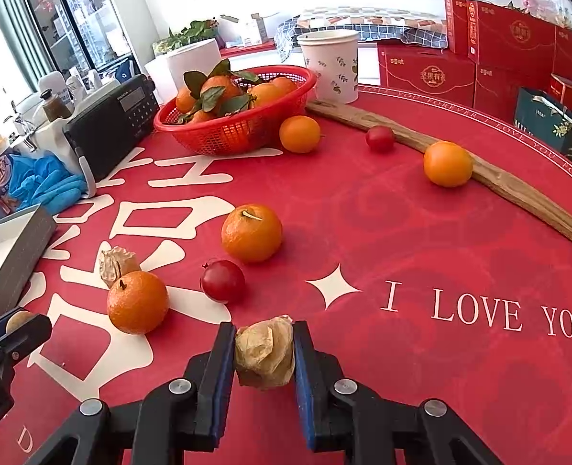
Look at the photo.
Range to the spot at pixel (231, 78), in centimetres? 24.6cm
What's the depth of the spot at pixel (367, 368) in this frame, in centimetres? 11.9cm
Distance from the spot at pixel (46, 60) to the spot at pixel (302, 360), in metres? 2.823m
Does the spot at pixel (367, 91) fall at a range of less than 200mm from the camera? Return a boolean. False
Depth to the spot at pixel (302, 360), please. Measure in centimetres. 8.9cm
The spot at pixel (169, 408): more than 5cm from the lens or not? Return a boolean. True
